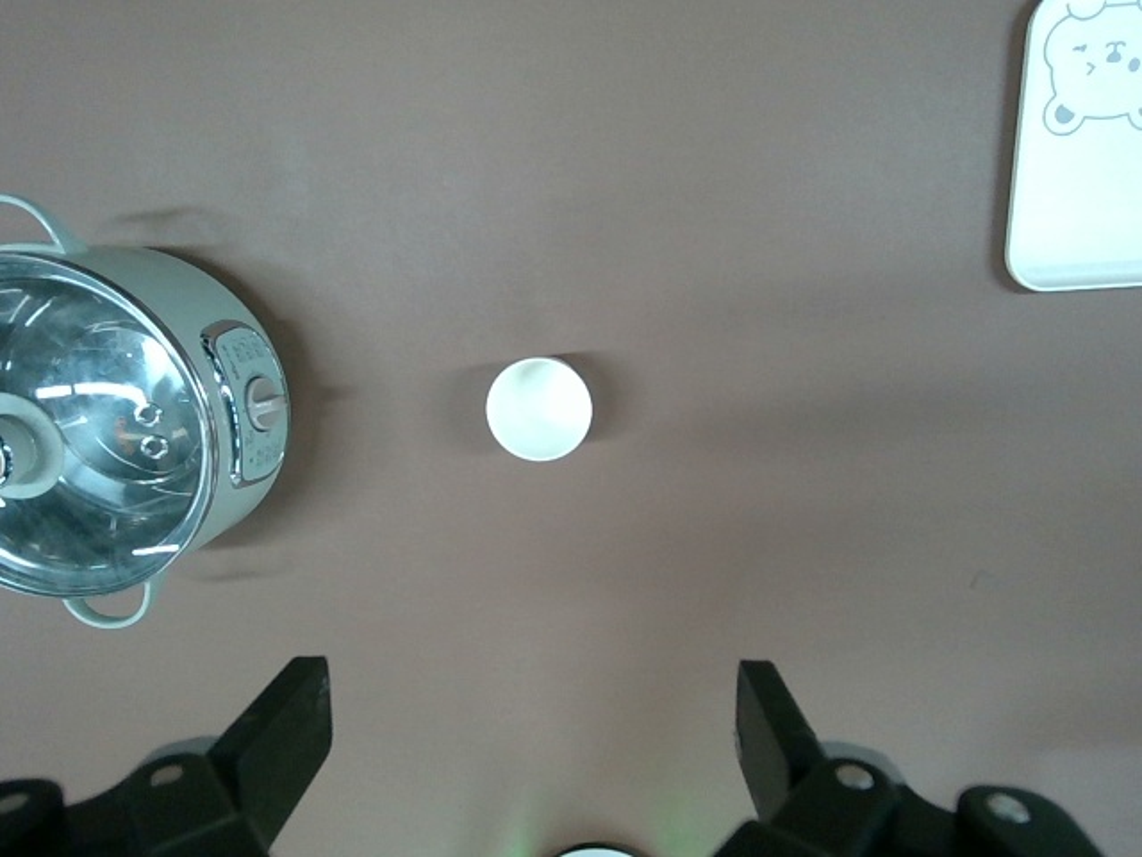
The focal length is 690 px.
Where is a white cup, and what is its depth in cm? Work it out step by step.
Pixel: (537, 400)
Edges: (486, 408), (591, 408)
Size in pixels = 591 - 486 = 105 px
Real size ≈ 8.1 cm
Depth = focal length × real size / size in pixels = 690 × 8.1 / 105 = 53.2 cm
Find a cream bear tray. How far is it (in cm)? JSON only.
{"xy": [1076, 186], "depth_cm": 53.4}
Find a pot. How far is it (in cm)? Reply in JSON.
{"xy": [145, 400], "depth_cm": 53.8}
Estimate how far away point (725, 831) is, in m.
0.692
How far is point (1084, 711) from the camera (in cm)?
64.9
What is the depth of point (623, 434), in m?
0.596
